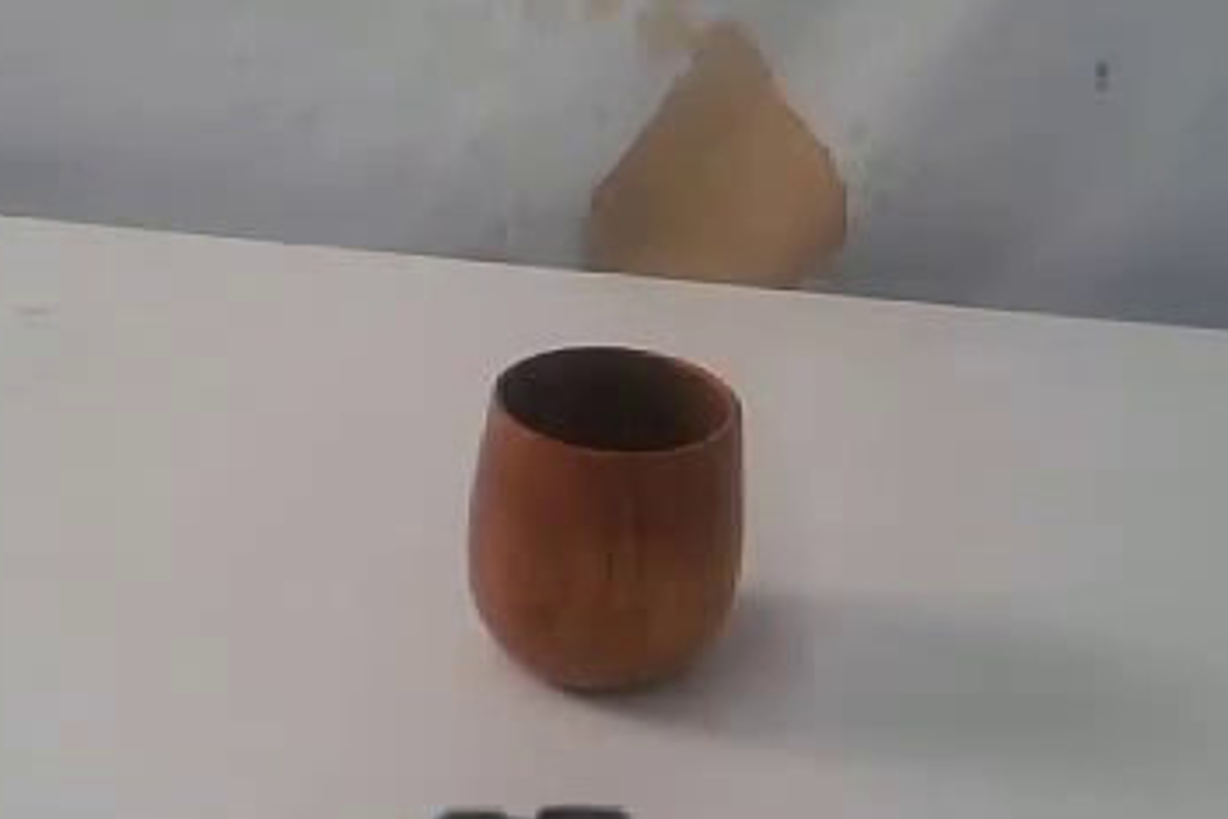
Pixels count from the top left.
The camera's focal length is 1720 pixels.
Input: To pick up the brown cup, how wide is it across, in centimeters? Roughly is fine.
Output: Looks like 7 centimeters.
Input: What's the camera depth reading for the brown cup, in centimeters? Roughly is fine.
Output: 42 centimeters from the camera.
